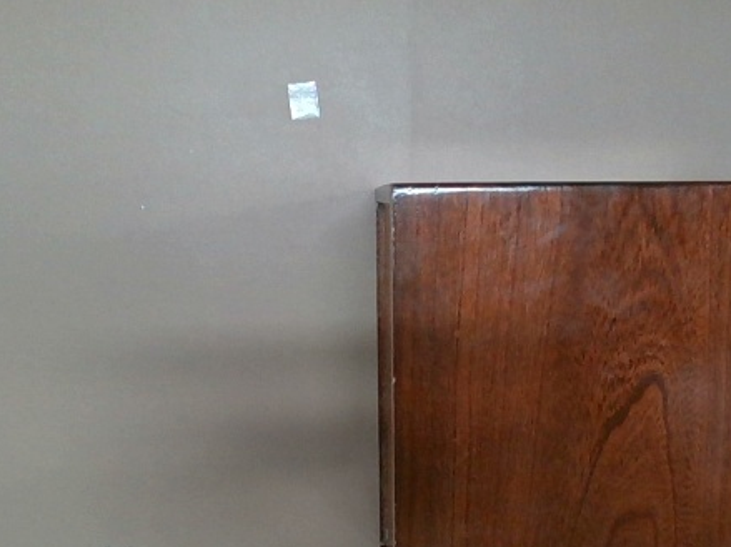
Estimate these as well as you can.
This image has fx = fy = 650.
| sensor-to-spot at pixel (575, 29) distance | 56 cm. |
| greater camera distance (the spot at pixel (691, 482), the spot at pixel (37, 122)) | The spot at pixel (37, 122). |
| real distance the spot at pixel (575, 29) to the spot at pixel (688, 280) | 28 cm. |
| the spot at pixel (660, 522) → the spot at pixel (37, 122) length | 57 cm. |
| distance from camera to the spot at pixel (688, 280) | 37 cm. |
